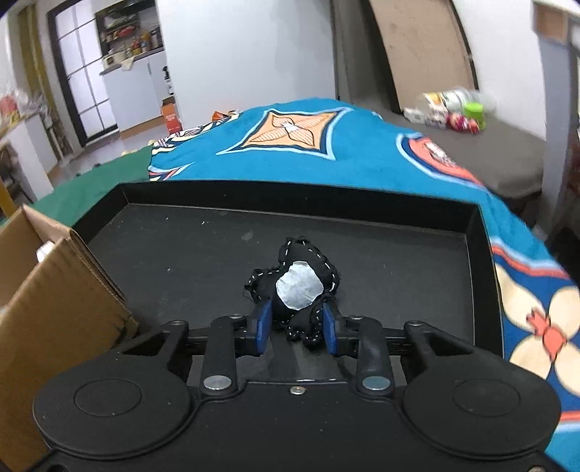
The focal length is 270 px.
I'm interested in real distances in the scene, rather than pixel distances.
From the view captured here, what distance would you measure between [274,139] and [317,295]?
31.4 cm

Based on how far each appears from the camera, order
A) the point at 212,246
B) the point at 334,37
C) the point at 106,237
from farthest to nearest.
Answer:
the point at 334,37 > the point at 106,237 > the point at 212,246

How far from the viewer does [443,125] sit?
0.459m

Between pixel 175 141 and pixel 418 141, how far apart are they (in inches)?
16.87

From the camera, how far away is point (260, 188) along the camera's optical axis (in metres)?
0.232

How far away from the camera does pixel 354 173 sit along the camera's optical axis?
0.290 meters

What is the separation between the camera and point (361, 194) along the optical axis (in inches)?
8.06

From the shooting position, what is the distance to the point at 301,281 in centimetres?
13.6

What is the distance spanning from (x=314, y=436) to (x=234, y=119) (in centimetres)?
51.3

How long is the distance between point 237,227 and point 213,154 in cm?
20.6

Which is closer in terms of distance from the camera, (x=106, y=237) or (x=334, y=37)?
(x=106, y=237)

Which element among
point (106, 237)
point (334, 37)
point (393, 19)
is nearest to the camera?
point (106, 237)

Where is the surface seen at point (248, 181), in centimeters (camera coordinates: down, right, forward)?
(-5.0, -4.3, 23.2)

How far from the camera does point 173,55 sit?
3.480 ft

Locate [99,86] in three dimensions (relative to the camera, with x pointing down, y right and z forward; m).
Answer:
(-1.640, -2.150, 1.977)

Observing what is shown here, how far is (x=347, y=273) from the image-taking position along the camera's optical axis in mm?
185

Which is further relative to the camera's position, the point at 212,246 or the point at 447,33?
the point at 447,33

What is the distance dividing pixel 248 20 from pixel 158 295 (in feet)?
4.696

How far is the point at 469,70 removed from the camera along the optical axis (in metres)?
0.556

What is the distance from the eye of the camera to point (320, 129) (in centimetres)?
39.1

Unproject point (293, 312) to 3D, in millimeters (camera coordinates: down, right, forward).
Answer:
(37, -2, 134)

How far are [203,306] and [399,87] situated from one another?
1.916ft

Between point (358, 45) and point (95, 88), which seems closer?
point (358, 45)
